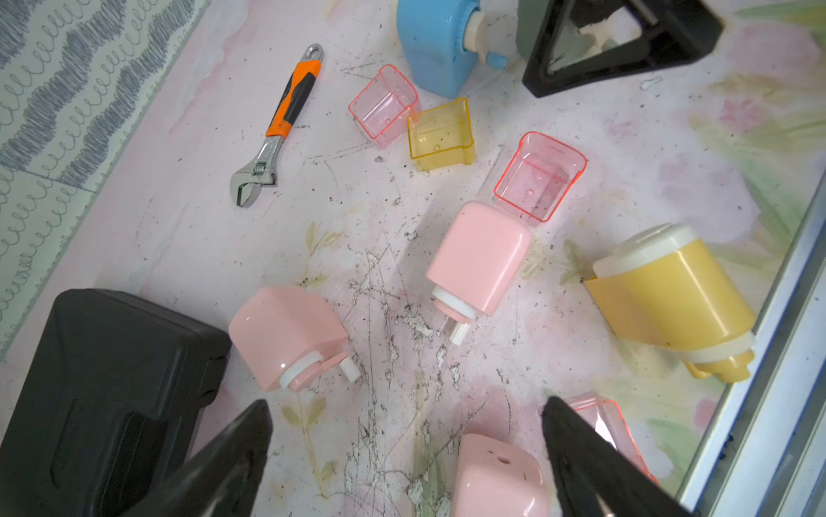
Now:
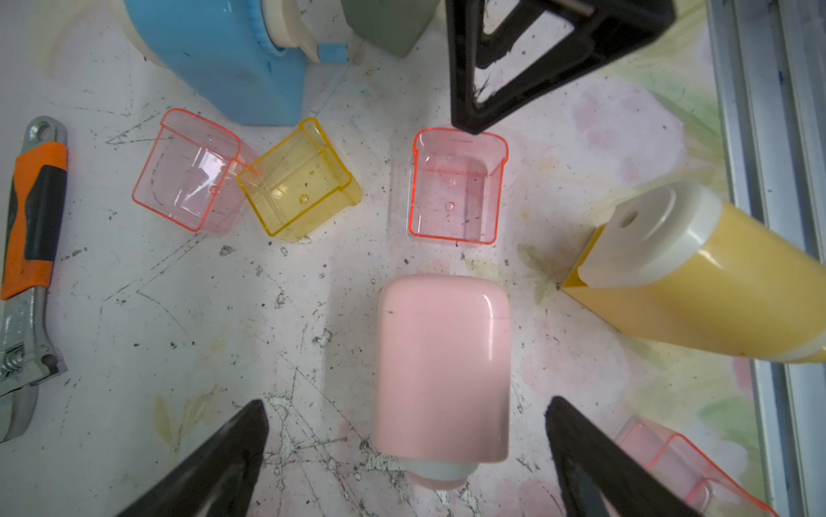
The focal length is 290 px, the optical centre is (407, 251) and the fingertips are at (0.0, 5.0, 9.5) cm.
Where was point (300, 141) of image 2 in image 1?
[450, 110]
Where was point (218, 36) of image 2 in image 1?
[436, 34]
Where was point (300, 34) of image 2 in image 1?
[481, 44]
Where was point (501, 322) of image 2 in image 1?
[521, 246]
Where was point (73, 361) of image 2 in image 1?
[281, 183]
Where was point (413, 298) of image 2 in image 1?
[479, 212]
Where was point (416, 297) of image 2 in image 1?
[480, 213]
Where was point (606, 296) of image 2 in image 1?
[606, 287]
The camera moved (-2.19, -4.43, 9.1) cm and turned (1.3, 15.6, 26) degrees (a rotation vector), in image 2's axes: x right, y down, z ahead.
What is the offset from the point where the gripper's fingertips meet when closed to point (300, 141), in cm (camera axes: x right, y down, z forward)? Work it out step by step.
Same point in image 1: (450, 110)
Lens distortion: small, but non-square pixels can throw off triangulation
Depth: about 18.5 cm
Right of the camera: about -6.9 cm
Down from the camera: about -6.5 cm
Offset = (right, down, depth) - fingertips = (-6.9, -6.5, 18.5) - (0.0, 5.0, 9.5) = (-6.9, -11.5, 9.0) cm
Between the fingers? no
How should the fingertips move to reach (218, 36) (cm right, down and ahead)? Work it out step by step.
Same point in image 1: (436, 34)
Lens distortion: small, but non-square pixels can throw off triangulation
Depth: about 13.9 cm
Right of the camera: about -9.1 cm
Down from the camera: about -9.6 cm
Offset = (right, down, depth) - fingertips = (-9.1, -9.6, 13.9) - (0.0, 5.0, 9.5) = (-9.1, -14.6, 4.4) cm
Between the fingers? no
